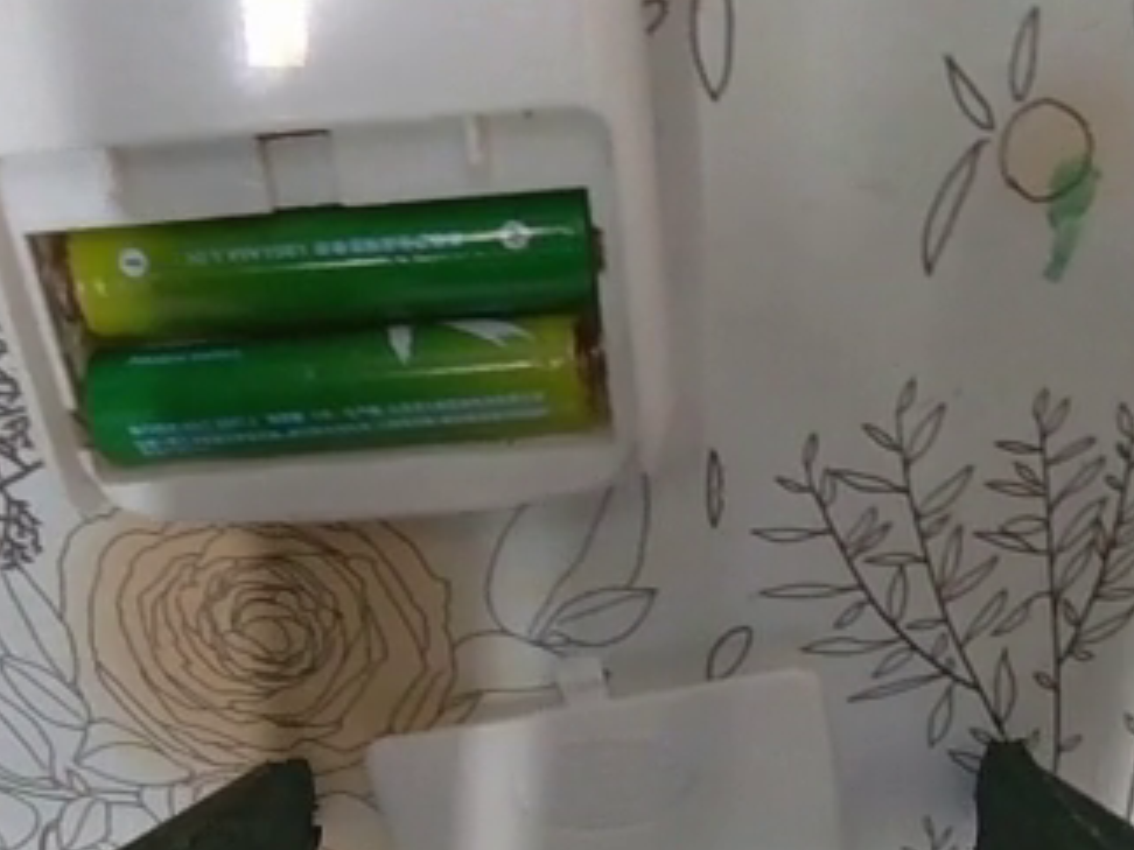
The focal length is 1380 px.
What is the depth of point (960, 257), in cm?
12.2
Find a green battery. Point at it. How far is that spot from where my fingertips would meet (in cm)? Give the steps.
Where the fingertips would meet: at (643, 783), depth ≈ 14.9 cm
Green battery: at (481, 379), depth ≈ 11.4 cm
Ahead = object depth − fingertip depth = 11.4 − 14.9 = -3.5 cm
Right of the fingertips ≈ -1.3 cm
Down from the fingertips ≈ -3.8 cm
Total distance = √(ahead² + right² + down²) = √((-3.5)² + (-1.3)² + (-3.8)²) = 5.3 cm
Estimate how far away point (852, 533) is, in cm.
13.6
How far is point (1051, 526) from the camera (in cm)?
13.6
